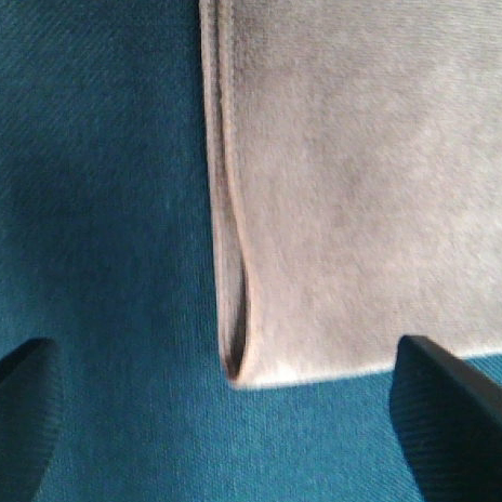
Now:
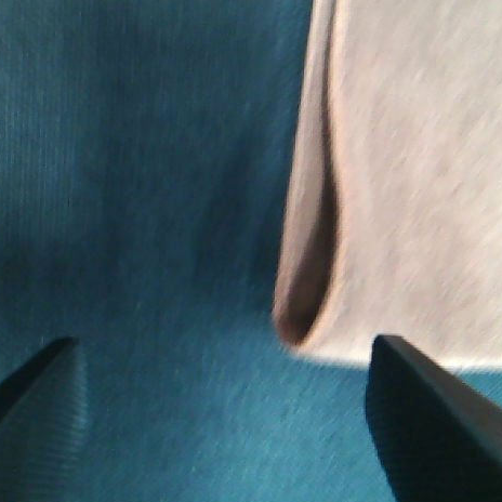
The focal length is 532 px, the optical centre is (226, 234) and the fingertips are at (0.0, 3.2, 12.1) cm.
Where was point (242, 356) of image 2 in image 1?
[201, 386]
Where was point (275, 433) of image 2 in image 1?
[239, 438]
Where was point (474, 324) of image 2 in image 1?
[386, 335]
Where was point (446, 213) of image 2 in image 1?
[349, 255]
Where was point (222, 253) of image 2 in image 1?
[170, 314]
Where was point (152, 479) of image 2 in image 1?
[147, 485]
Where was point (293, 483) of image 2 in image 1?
[261, 471]
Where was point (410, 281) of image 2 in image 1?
[324, 313]
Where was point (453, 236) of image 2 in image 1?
[359, 271]
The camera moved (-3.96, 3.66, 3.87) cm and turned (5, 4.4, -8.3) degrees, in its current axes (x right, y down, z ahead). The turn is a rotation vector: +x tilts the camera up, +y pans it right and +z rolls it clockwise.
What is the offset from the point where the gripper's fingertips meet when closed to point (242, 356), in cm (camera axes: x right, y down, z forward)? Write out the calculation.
Same point in image 1: (201, 386)
Lens distortion: small
Without the rotation = (201, 386) rotated by (-5, -4.4, 8.3) degrees = (133, 431)
Parallax in x = 133 - 242 = -109 px
Pixels from centre = 133 - 226 = -93 px
Depth = (focal length * move right - pixels from centre * move ahead) / parallax = (532 * (-3.96) - (-93) * 3.87) / (-109) = (-2106.72 - (-359.91)) / (-109) = -1746.81 / (-109) = 16.0 cm
Right of the camera = (x - centre x) * depth / focal length = (242 - 226) * 16.0 / 532 = 0.5 cm
Down from the camera = (y - centre y) * depth / focal length = (356 - 234) * 16.0 / 532 = 3.7 cm
Offset = (right, down, depth) - fingertips = (0.5, 3.7, 16.0) - (0.0, 3.2, 12.1) = (0.5, 0.5, 3.9) cm
Between the fingers? no
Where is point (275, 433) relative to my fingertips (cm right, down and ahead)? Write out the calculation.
Same point in image 1: (239, 438)
Lens distortion: small
Without the rotation = (239, 438) rotated by (-5, -4.4, 8.3) degrees = (164, 491)
Parallax in x = 164 - 275 = -111 px
Pixels from centre = 164 - 226 = -62 px
Depth = (focal length * move right - pixels from centre * move ahead) / parallax = (532 * (-3.96) - (-62) * 3.87) / (-111) = (-2106.72 - (-239.94)) / (-111) = -1866.78 / (-111) = 16.8 cm
Right of the camera = (x - centre x) * depth / focal length = (275 - 226) * 16.8 / 532 = 1.5 cm
Down from the camera = (y - centre y) * depth / focal length = (433 - 234) * 16.8 / 532 = 6.3 cm
Offset = (right, down, depth) - fingertips = (1.5, 6.3, 16.8) - (0.0, 3.2, 12.1) = (1.5, 3.1, 4.7) cm
Between the fingers? no
